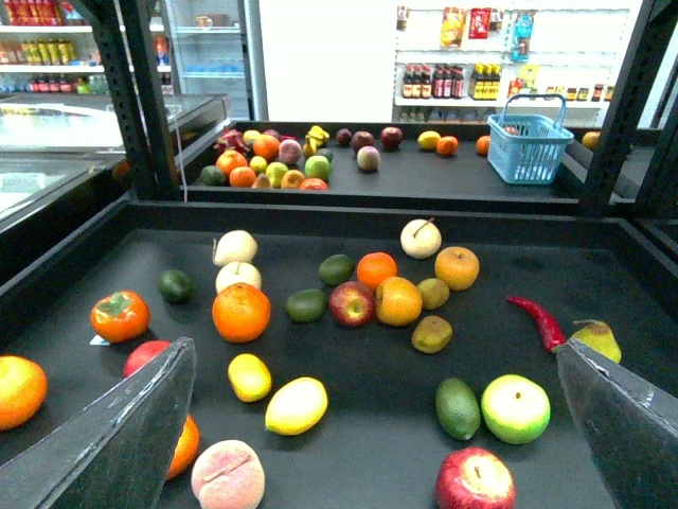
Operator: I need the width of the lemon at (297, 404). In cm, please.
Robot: roughly 9.0 centimetres
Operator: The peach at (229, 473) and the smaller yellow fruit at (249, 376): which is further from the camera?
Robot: The smaller yellow fruit is farther.
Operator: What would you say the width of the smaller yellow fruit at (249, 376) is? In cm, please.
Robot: About 5.8 centimetres.
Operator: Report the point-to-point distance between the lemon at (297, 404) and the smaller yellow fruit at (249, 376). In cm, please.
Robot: They're about 9.1 centimetres apart.
